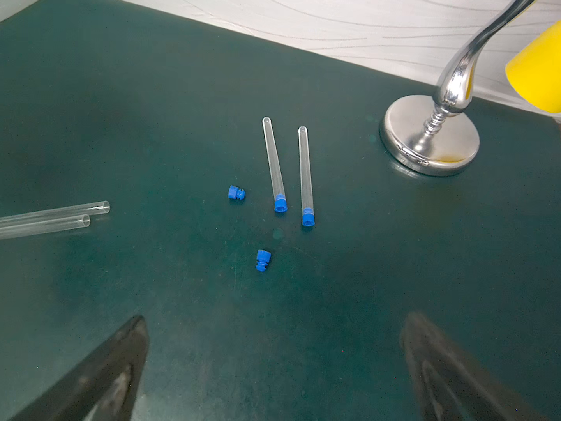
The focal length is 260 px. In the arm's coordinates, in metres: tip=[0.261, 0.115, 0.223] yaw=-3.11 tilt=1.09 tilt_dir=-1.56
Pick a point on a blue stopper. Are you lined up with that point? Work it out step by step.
Blue stopper: at (308, 214)
Going straight down, the gripper lands at: (268, 366)
Offset right in the picture ≈ 0.049 m
Offset up in the picture ≈ 0.157 m
Picture right, in the arm's axes = (cos(yaw), sin(yaw)) = (cos(-3.11), sin(-3.11)) = (-1.000, -0.032)
Picture up, in the arm's axes = (-sin(yaw), cos(yaw)) = (0.032, -1.000)
Move = offset right · picture right + offset up · picture up = 0.049 · (-1.000, -0.032) + 0.157 · (0.032, -1.000) = (-0.044, -0.159) m
Goal = tip + move = (0.261, 0.115) + (-0.044, -0.159) = (0.217, -0.044) m
Distance to move = √((-0.044)² + (-0.159)²) = 0.165 m
Lined up (within 0.02 m)? 0.165 ≥ 0.02, so no
